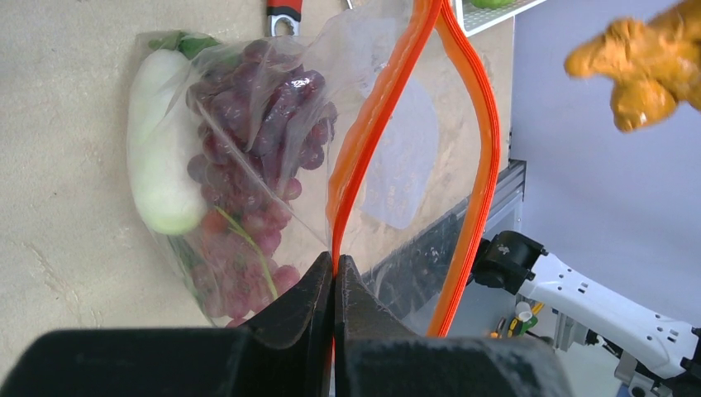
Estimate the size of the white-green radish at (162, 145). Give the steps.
Real size ≈ 12.8 cm
Edges: (154, 52), (171, 235)
Size in the image = √((171 − 154)² + (235 − 52)²) = 184 px
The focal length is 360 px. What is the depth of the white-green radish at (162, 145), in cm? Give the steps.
Depth = focal length × real size / size in the image = 360 × 12.8 / 184 = 25.0 cm
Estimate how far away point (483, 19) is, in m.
0.493
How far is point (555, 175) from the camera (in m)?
0.749
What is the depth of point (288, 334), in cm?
7.0
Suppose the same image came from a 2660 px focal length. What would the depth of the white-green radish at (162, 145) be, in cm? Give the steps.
Depth = focal length × real size / size in the image = 2660 × 12.8 / 184 = 185.0 cm
